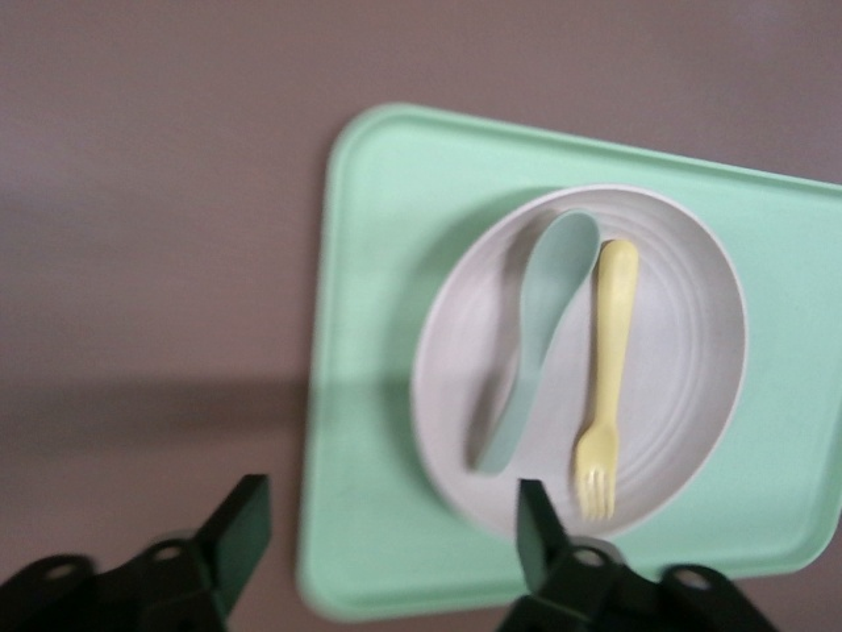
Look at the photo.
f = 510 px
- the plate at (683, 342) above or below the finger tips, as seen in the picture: above
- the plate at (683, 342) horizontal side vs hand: right
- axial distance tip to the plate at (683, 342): 0.14 meters
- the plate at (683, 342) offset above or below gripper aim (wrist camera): up by 0.04 meters
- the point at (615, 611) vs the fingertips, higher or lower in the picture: lower
